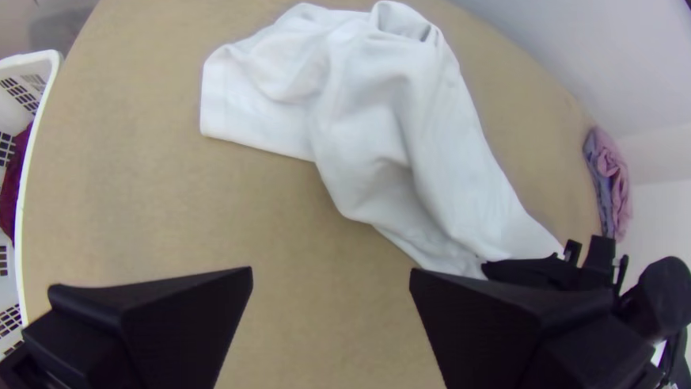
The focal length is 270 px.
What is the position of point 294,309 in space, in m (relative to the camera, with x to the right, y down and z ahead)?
(-0.049, 0.112, 0.247)

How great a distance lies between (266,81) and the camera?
0.253m

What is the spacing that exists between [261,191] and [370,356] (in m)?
0.213

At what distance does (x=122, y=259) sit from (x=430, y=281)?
10.85 inches

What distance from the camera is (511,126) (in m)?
0.360

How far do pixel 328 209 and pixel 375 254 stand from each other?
6.8cm

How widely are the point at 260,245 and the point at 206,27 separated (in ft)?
0.830

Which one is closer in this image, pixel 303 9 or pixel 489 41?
pixel 303 9

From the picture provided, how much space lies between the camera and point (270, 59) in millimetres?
251

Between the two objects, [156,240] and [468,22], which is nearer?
[156,240]

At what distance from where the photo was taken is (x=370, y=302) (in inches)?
10.66

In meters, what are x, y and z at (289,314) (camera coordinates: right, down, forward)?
(-0.054, 0.118, 0.245)

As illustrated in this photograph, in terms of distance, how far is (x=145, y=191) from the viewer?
0.698ft

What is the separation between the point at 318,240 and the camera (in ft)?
0.853

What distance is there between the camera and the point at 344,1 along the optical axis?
0.962 ft

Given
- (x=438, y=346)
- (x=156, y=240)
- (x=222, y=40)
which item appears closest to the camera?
(x=438, y=346)

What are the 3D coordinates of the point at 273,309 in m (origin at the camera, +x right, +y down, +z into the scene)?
(-0.069, 0.111, 0.241)

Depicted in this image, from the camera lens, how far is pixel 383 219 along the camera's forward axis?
23.6cm

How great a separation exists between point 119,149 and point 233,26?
0.183 m

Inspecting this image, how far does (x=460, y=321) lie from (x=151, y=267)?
0.263m

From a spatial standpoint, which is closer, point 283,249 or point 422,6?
point 283,249

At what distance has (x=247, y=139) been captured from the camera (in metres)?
0.246

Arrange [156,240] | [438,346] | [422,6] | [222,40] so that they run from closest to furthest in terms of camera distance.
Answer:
[438,346], [156,240], [222,40], [422,6]
